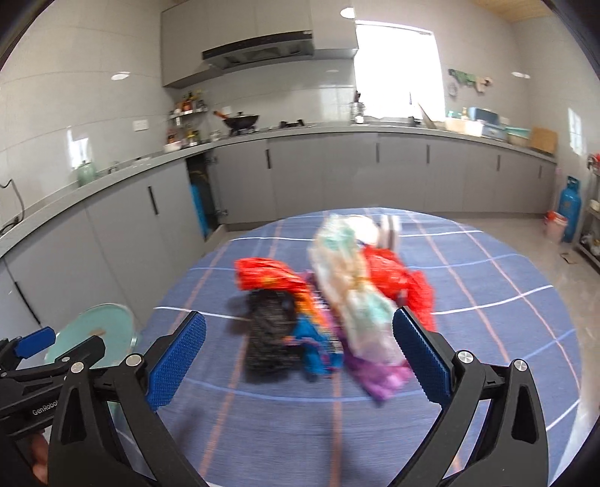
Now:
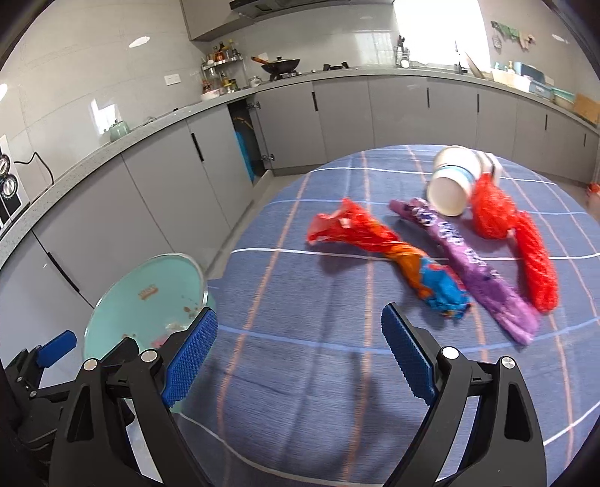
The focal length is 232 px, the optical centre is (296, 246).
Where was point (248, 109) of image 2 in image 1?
[206, 163]
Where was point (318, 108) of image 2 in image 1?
[271, 165]
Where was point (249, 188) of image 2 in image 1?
[200, 242]
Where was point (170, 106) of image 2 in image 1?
[135, 153]
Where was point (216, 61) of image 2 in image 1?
[182, 110]
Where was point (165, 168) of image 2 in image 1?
[122, 219]
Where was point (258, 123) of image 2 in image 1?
[214, 178]
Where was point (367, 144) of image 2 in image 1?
[315, 201]
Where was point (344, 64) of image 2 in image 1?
[300, 122]
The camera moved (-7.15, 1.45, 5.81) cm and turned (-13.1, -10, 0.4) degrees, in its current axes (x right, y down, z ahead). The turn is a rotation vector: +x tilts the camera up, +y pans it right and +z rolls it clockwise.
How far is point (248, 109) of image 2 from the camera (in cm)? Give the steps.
Match in image 1: (206, 163)
Lens distortion: too large to triangulate
Depth: about 152.3 cm
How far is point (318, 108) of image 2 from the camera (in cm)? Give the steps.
Match in image 1: (271, 165)
Lens distortion: too large to triangulate
Depth: about 143.9 cm
